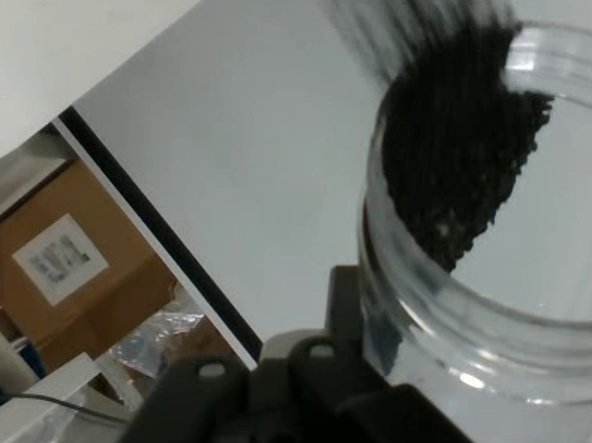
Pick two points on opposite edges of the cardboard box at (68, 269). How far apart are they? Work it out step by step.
Physical span ≈ 24.0 cm
Opposite edges: (19, 208), (121, 336)
Span in the image = √((121 - 19)² + (336 - 208)²) = 164 px
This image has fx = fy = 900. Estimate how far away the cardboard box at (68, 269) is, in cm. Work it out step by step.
Depth = focal length × physical span / span in the image = 900 × 24.0 / 164 = 131.7 cm
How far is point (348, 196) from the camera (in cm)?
112.8
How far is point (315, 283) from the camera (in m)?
1.16
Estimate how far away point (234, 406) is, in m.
0.14
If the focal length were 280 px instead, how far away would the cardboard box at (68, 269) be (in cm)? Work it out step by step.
Depth = focal length × physical span / span in the image = 280 × 24.0 / 164 = 41.0 cm
